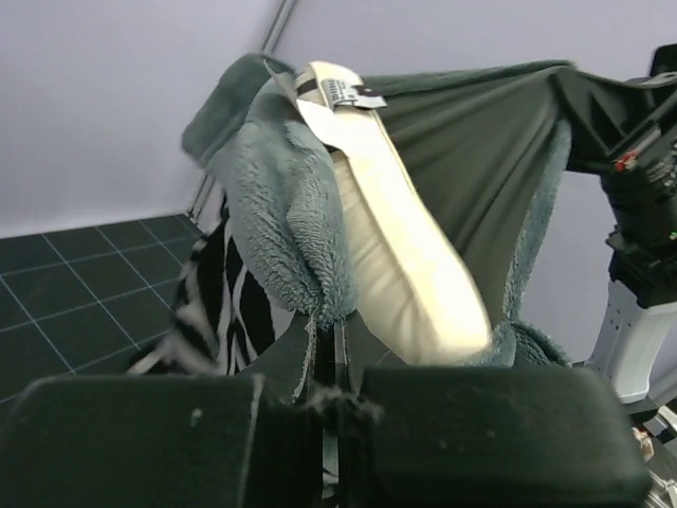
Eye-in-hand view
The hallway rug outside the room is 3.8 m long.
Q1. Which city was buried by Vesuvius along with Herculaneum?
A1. Pompeii

Q2. Of the spot at pixel x=308, y=258 and the spot at pixel x=114, y=365, which one is farther from the camera?
A2. spot at pixel x=114, y=365

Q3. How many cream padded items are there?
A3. There is one cream padded item.

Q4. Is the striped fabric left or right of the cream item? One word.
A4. Left

Q5. What's the distance from my viewpoint to the point @ x=286, y=212 (inches)?
A5. 5.5

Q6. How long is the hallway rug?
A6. 3.8 m

Q7. I want to know how far the spot at pixel x=348, y=50 is from the camera. I need it in inches.
A7. 33.9

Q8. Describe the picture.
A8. A gripper holds up grey fuzzy fabric beside a cream padded item with a label, with striped fabric behind and another robot arm on the right.

Q9. Of the spot at pixel x=226, y=456 and the point @ x=413, y=265, which lies nearer to the camera?
A9. spot at pixel x=226, y=456

